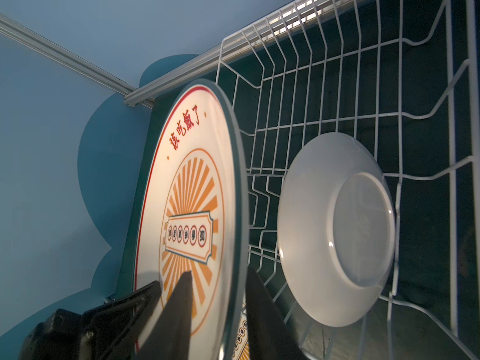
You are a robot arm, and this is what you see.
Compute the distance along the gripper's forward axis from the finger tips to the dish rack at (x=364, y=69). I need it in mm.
The axial distance from the jaws to the dish rack at (x=364, y=69) is 297 mm.
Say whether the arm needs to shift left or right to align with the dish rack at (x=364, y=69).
To bring the tool in line with the dish rack at (x=364, y=69), nudge it right.
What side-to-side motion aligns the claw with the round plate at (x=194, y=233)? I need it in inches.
The left-right offset of the round plate at (x=194, y=233) with respect to the end effector is 0.6 in to the left.
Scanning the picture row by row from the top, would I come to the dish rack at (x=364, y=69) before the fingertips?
Yes.
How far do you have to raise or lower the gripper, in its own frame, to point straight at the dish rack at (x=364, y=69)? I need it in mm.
The TCP, moving up or down in gripper coordinates to center on the dish rack at (x=364, y=69), needs to go 76 mm up.
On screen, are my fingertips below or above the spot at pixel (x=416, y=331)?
In the picture, the fingertips are above the spot at pixel (x=416, y=331).
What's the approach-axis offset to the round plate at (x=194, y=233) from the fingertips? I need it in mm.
The fingertips would draw level with the round plate at (x=194, y=233) after a forward move of 48 mm.
